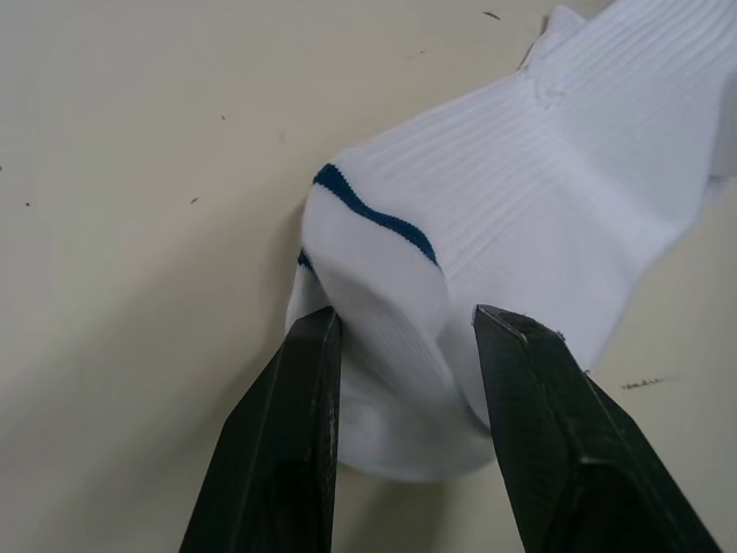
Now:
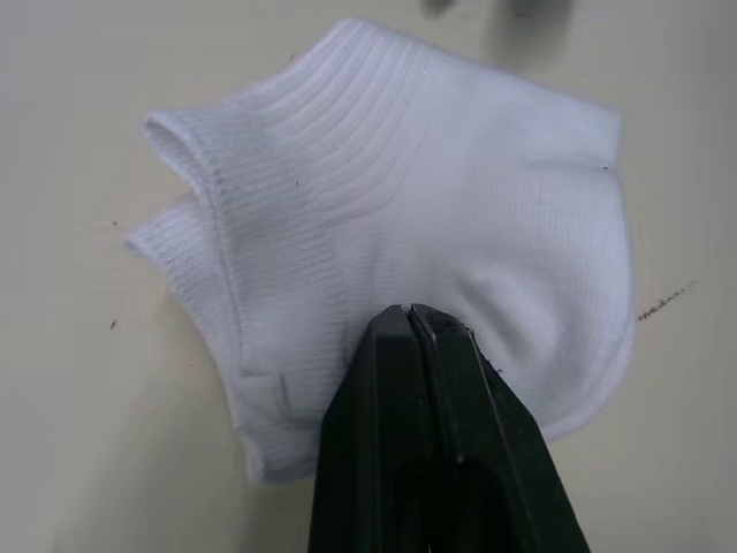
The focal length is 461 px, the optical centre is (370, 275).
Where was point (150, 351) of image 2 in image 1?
[225, 238]
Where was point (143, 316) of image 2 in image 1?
[229, 206]
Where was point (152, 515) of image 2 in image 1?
[178, 374]
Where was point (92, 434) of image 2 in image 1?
[145, 285]
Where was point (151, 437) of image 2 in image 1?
[200, 309]
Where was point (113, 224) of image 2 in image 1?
[226, 117]
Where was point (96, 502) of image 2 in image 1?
[129, 343]
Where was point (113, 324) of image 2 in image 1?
[197, 201]
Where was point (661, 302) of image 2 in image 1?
[646, 381]
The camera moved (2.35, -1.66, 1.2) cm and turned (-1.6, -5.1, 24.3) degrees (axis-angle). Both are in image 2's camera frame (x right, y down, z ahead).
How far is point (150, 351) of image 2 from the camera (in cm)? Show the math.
Match in image 1: (225, 238)
Lens distortion: small
Corrected for the turn = (225, 238) rotated by (1.6, 5.1, -24.3) degrees = (263, 280)
Parallax in x = 263 − 150 = 113 px
Pixels from centre = 263 − 370 = -107 px
Depth = (focal length × move right − pixels from centre × move ahead) ÷ parallax = (461 × 2.35 − (-107) × 1.2) ÷ 113 = (1083.35 − (-128.4)) ÷ 113 = 1211.75 ÷ 113 = 10.7 cm
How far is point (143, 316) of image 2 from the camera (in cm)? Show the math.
Match in image 1: (229, 206)
Lens distortion: small
Corrected for the turn = (229, 206) rotated by (1.6, 5.1, -24.3) degrees = (253, 249)
Parallax in x = 253 − 143 = 110 px
Pixels from centre = 253 − 370 = -117 px
Depth = (focal length × move right − pixels from centre × move ahead) ÷ parallax = (461 × 2.35 − (-117) × 1.2) ÷ 110 = (1083.35 − (-140.4)) ÷ 110 = 1223.75 ÷ 110 = 11.1 cm
